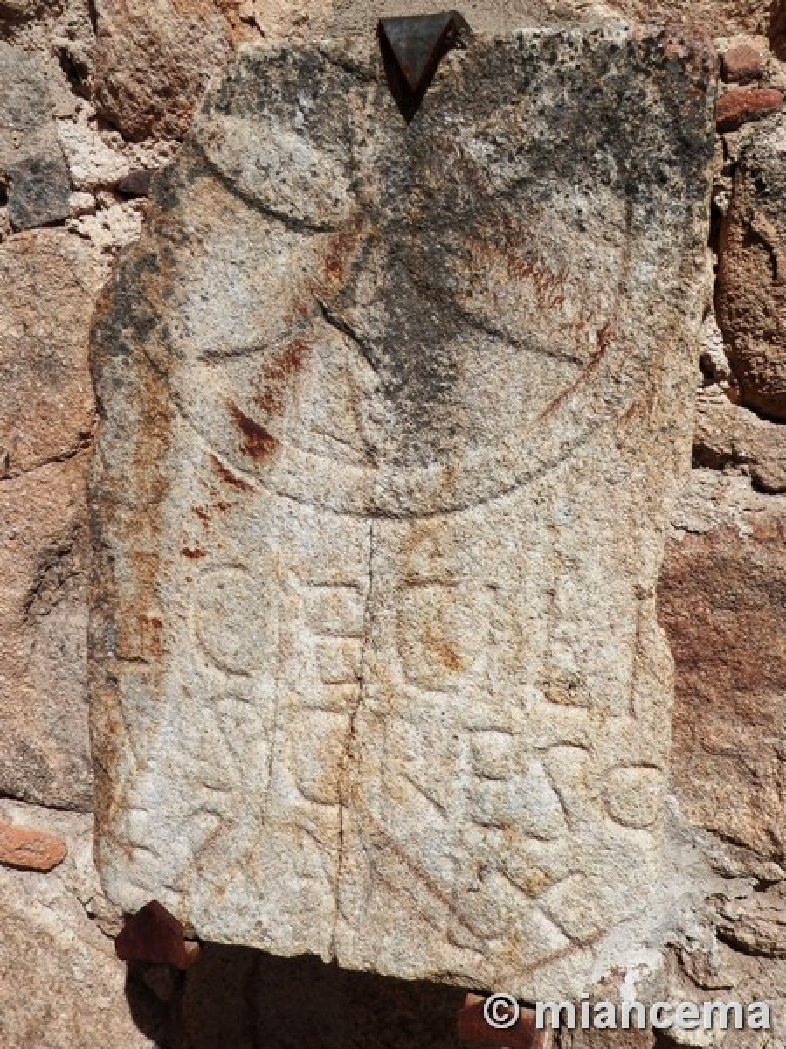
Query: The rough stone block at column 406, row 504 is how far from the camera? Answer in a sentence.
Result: From where the picture was taken, the rough stone block at column 406, row 504 is about 116.4 centimeters away.
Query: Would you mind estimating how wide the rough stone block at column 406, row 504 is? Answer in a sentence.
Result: The true width of the rough stone block at column 406, row 504 is 38.2 centimeters.
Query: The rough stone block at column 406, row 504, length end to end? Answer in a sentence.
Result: The estimate for the length of the rough stone block at column 406, row 504 is 62.0 centimeters.
